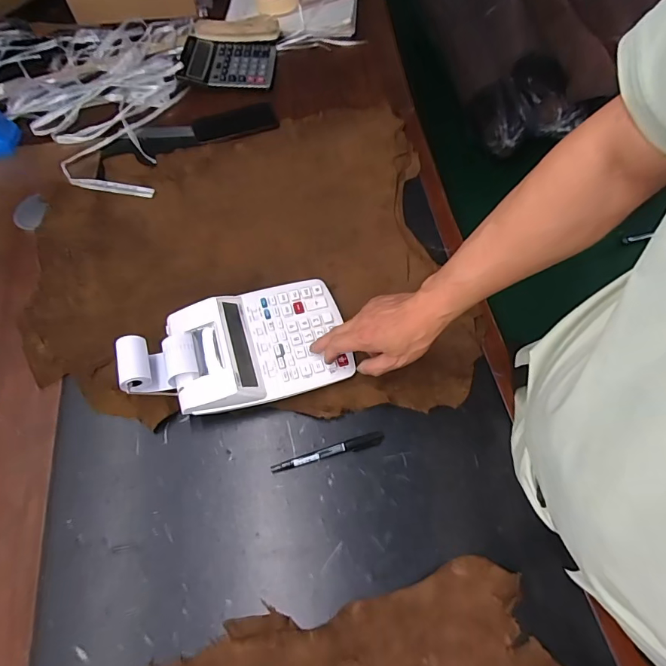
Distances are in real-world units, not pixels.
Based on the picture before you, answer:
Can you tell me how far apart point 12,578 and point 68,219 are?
0.537m

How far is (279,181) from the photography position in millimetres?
771

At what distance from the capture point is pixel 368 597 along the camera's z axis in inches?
18.03

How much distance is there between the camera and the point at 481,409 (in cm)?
55.3

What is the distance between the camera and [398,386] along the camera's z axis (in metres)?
0.564

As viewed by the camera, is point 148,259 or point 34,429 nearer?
point 34,429

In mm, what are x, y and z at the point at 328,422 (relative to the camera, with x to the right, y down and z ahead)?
(-5, 113, 548)

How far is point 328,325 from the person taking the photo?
58.3 cm

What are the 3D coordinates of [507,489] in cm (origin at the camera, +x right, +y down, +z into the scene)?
(20.5, 18.4, 50.7)

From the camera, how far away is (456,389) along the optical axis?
565mm

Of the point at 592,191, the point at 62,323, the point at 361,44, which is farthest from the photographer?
the point at 361,44

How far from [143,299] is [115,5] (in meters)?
0.830

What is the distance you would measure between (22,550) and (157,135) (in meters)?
0.719

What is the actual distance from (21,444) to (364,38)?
102.7cm

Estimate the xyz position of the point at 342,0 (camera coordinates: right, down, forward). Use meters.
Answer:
(0.023, -0.816, 1.059)

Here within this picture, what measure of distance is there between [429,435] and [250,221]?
0.449 metres

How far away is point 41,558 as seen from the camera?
0.491 metres

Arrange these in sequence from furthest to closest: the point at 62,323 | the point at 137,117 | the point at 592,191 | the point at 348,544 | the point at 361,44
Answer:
the point at 361,44 > the point at 137,117 > the point at 62,323 > the point at 348,544 > the point at 592,191

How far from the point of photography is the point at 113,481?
524 millimetres

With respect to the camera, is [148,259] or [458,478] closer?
[458,478]

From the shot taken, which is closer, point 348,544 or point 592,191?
point 592,191

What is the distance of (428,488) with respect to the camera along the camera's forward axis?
509 mm

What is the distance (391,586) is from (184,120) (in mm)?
894
